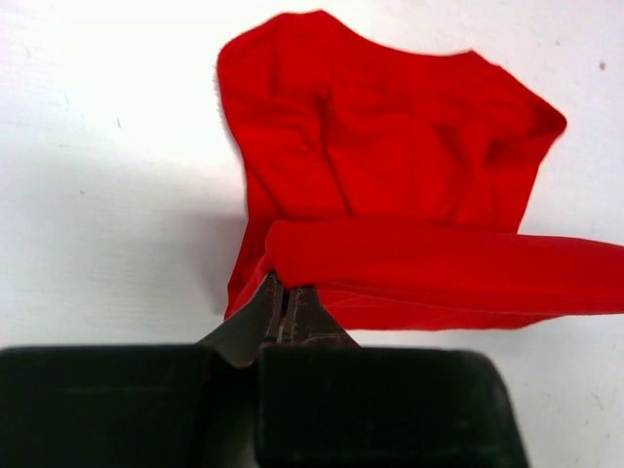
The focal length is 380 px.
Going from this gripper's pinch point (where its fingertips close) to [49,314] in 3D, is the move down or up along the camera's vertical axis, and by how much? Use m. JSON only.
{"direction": "down", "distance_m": 0.038}

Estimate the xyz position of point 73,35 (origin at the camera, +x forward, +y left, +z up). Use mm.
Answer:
(231, 141, 123)

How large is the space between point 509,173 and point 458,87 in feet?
0.280

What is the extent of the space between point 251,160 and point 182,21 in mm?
97

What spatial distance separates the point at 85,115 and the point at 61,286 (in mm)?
118

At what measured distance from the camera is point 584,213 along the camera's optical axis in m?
0.373

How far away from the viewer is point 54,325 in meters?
0.271

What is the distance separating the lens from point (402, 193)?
0.999 feet

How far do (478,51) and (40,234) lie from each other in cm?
35.0

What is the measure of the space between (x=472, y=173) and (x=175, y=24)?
24.6 centimetres

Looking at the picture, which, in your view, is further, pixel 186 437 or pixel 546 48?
pixel 546 48

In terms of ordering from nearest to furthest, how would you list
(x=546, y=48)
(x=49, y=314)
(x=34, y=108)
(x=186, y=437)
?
(x=186, y=437) → (x=34, y=108) → (x=49, y=314) → (x=546, y=48)

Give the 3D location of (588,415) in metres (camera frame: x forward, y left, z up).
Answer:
(0.458, -0.344, -0.216)

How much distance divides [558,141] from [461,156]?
0.354 feet

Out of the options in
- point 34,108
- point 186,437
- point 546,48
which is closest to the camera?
point 186,437

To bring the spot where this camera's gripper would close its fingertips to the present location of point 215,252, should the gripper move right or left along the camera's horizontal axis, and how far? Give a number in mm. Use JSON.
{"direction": "left", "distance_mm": 61}

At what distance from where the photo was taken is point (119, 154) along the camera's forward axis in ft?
0.834

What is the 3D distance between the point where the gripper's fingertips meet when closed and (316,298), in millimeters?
37

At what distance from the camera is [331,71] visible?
10.72 inches

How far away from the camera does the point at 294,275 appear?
0.439 feet

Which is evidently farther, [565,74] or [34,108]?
[565,74]

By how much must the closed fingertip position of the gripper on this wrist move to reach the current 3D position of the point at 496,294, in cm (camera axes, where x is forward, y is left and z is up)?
(2.0, -9.1, -0.9)

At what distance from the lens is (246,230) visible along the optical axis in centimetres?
28.8

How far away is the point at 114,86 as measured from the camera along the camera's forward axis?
0.243 meters

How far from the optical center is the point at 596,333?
424 millimetres

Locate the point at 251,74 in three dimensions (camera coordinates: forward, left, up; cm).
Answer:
(25.9, 3.6, 11.1)

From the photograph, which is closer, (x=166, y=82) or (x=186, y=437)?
(x=186, y=437)
